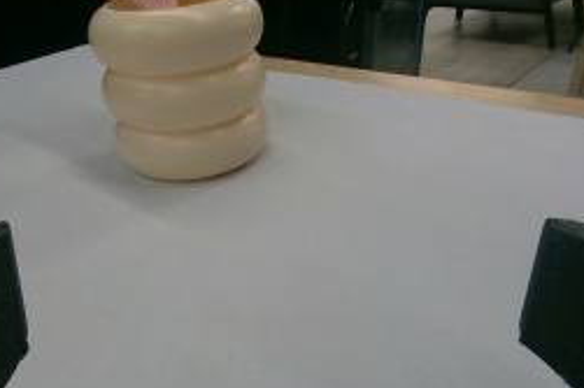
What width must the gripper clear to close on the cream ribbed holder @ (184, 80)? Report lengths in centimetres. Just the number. 9.5
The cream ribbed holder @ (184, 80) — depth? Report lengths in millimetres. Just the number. 281
